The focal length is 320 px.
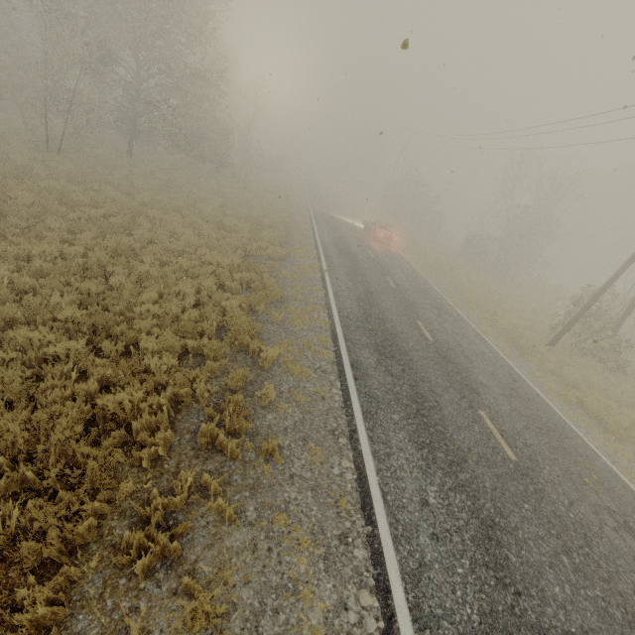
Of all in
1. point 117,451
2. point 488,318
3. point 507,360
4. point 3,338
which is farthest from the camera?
point 488,318

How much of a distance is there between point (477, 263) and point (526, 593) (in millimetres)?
34040

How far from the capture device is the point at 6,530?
11.9 ft

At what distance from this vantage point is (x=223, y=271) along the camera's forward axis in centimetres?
1121

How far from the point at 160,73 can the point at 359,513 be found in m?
25.6

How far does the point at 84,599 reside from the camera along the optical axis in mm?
3369

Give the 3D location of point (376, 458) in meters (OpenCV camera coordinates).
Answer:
(1.12, 2.68, 6.01)

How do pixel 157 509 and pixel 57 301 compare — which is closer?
pixel 157 509

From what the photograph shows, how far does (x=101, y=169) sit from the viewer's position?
17.2 metres

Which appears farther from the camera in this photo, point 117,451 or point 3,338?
point 3,338

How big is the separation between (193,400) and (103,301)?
4258mm

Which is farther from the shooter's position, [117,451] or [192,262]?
[192,262]

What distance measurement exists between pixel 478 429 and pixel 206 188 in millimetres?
23257

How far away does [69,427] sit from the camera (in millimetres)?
4570

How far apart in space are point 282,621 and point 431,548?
2.40 m

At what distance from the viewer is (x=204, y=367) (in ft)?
21.9

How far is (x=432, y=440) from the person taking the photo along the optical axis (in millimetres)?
6863

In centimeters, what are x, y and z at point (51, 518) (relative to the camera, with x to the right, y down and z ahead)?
(-294, 222, 351)

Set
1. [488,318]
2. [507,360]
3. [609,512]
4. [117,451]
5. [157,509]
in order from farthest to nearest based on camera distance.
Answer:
[488,318], [507,360], [609,512], [117,451], [157,509]

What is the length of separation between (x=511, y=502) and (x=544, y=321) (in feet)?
60.8

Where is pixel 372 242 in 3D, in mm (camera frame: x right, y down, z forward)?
(4284, -5828, 24703)
